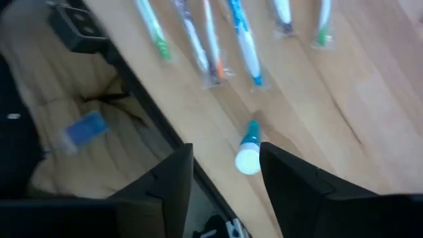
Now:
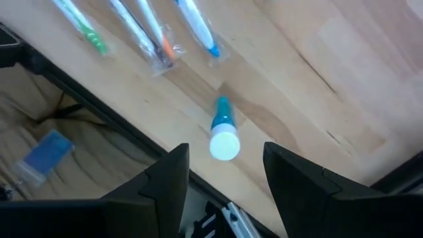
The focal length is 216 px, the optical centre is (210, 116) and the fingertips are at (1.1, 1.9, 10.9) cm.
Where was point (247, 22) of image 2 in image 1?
[293, 63]
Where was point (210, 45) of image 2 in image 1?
[255, 75]
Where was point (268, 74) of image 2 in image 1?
[300, 112]
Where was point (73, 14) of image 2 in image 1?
[152, 26]
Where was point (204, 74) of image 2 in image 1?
[244, 97]
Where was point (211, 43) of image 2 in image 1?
[257, 73]
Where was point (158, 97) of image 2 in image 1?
[200, 107]
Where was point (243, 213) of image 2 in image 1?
[245, 232]
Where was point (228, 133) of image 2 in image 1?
[254, 152]
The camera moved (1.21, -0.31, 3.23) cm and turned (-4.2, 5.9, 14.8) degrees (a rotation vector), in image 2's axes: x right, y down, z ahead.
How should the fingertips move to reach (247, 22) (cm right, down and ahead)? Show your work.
Same point in image 1: (293, 63)
Lens distortion: small
Corrected for the turn = (293, 63) rotated by (4.2, -5.9, -14.8) degrees = (252, 31)
Shift in y = 31 - 22 = 9 px, too small to triangulate
Depth by eye ≈ 21.8 cm
Right of the camera = (x - centre x) × depth / focal length = (247 - 210) × 21.8 / 216 = 3.7 cm
Down from the camera = (y - centre y) × depth / focal length = (22 - 116) × 21.8 / 216 = -9.5 cm
From the fingertips = (right, down, depth) - fingertips = (3.7, -9.5, 21.8) - (1.1, 1.9, 10.9) = (2.6, -11.4, 10.9) cm
Between the fingers? no
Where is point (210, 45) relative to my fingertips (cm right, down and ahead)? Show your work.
Same point in image 1: (255, 75)
Lens distortion: small
Corrected for the turn = (255, 75) rotated by (4.2, -5.9, -14.8) degrees = (219, 52)
Shift in x = 219 - 210 = 9 px, too small to triangulate
Depth by eye ≈ 21.3 cm
Right of the camera = (x - centre x) × depth / focal length = (210 - 210) × 21.3 / 216 = 0.0 cm
Down from the camera = (y - centre y) × depth / focal length = (45 - 116) × 21.3 / 216 = -7.0 cm
From the fingertips = (right, down, depth) - fingertips = (0.0, -7.0, 21.3) - (1.1, 1.9, 10.9) = (-1.1, -8.9, 10.4) cm
Between the fingers? no
